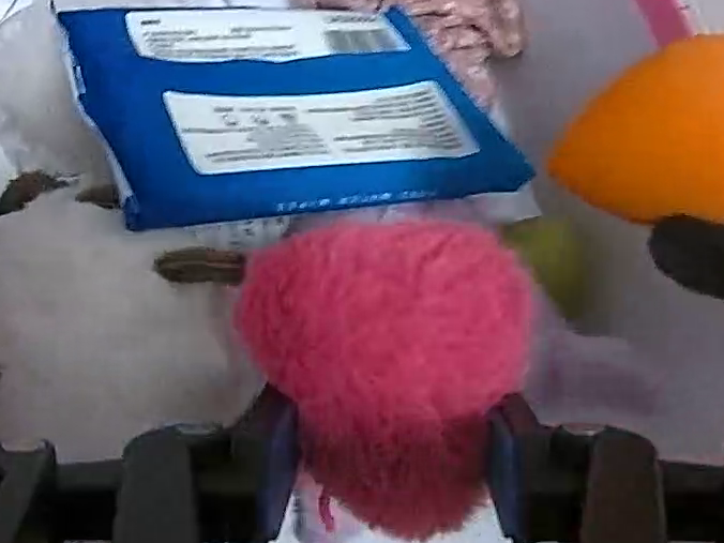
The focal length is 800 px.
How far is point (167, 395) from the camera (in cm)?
15.9
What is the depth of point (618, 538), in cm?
7.6
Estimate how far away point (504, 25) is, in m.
0.296
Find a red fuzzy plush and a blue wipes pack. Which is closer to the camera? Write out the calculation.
Red fuzzy plush: pixel (391, 332), depth ~ 14.0 cm
Blue wipes pack: pixel (225, 115), depth ~ 20.8 cm
Comparison: 14.0 < 20.8
Answer: red fuzzy plush
